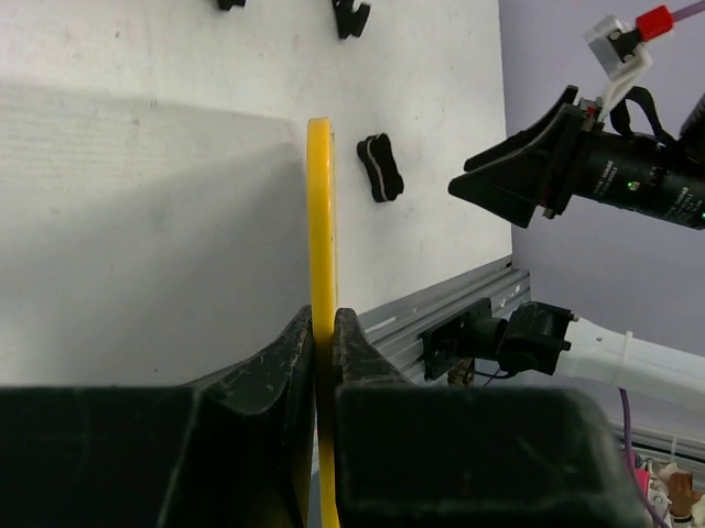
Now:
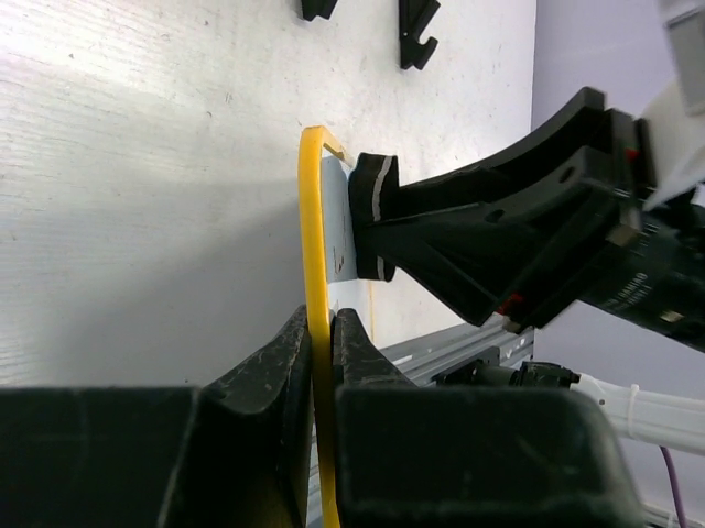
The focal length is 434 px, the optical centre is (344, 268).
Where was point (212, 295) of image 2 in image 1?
[168, 291]
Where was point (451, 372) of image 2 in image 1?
[437, 328]
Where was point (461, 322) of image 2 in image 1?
[443, 280]
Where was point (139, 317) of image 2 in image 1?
[98, 321]
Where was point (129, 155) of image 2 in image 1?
[60, 176]
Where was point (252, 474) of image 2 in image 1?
on the gripper
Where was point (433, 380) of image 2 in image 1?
[419, 337]
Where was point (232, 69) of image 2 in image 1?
[153, 75]
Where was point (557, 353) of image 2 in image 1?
[554, 296]
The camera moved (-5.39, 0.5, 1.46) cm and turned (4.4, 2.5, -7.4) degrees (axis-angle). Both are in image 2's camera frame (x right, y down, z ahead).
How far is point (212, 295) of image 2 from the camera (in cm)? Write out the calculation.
In image 1: (168, 291)
Lens distortion: small
With the camera's turn undone = (168, 291) rotated by (-4.4, -2.5, 7.4) degrees = (141, 301)
Disparity in x = 141 - 212 = -71 px
Pixels from centre = 141 - 344 = -203 px
Depth = (focal length * move right - pixels from centre * move ahead) / disparity = (434 * (-5.39) - (-203) * 1.46) / (-71) = (-2339.26 - (-296.38)) / (-71) = -2042.88 / (-71) = 28.8 cm
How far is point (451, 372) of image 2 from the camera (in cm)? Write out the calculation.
In image 1: (437, 328)
Lens distortion: small
With the camera's turn undone = (437, 328) rotated by (-4.4, -2.5, 7.4) degrees = (408, 372)
Disparity in x = 408 - 451 = -43 px
Pixels from centre = 408 - 344 = 64 px
Depth = (focal length * move right - pixels from centre * move ahead) / disparity = (434 * (-5.39) - 64 * 1.46) / (-43) = (-2339.26 - 93.44) / (-43) = -2432.7 / (-43) = 56.6 cm
